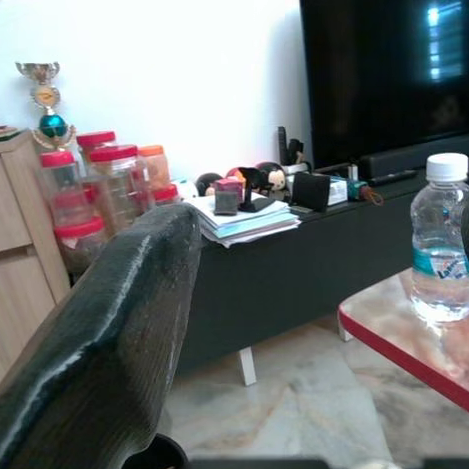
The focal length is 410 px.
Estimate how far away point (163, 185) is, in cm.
108.6
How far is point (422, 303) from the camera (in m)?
0.33
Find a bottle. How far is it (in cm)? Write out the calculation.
Position in the image: (443, 280)
Edge pixels: (444, 153), (444, 321)
Apparent size = 321 - 153 = 168 px
Actual size ≈ 13.2 cm
Distance = focal length · actual size / apparent size = 410 · 13.2 / 168 = 32.2 cm
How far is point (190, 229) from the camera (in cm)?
9.0
